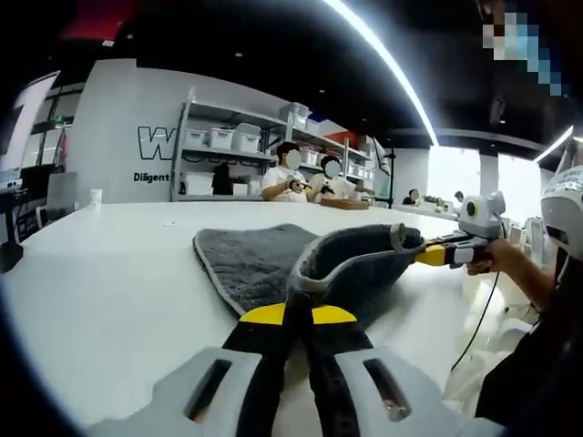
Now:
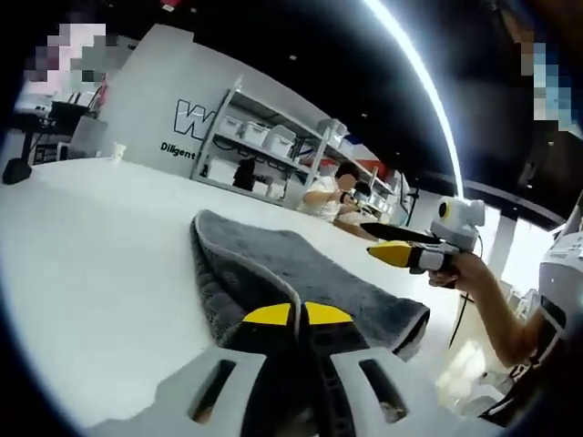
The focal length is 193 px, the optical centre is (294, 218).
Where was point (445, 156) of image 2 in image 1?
[412, 111]
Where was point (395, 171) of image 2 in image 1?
[366, 137]
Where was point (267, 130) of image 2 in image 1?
[231, 132]
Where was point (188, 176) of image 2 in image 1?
[168, 198]
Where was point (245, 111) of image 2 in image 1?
[206, 119]
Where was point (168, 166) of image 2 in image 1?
[147, 194]
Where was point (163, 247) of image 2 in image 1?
[177, 277]
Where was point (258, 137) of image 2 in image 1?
[224, 141]
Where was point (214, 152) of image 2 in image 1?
[186, 167]
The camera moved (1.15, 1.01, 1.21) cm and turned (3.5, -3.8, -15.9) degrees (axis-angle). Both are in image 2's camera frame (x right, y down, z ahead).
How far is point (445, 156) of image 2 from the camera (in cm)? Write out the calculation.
Match in image 1: (412, 111)
Lens distortion: too large to triangulate
Depth by eye ~ 321.1 cm
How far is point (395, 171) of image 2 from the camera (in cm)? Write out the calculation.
Match in image 1: (366, 137)
Lens distortion: too large to triangulate
Depth by eye ~ 500.1 cm
